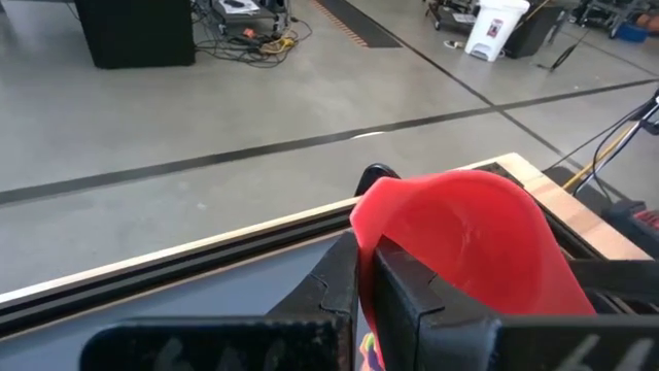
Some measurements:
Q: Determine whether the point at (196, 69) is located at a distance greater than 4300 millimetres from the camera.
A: no
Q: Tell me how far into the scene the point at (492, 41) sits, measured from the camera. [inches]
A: 135.0 inches
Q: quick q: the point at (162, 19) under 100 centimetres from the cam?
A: no
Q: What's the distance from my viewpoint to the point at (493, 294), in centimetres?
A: 12.1 centimetres
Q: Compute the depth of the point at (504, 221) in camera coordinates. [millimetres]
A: 115 millimetres
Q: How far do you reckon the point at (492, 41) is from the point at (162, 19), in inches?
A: 121.1 inches
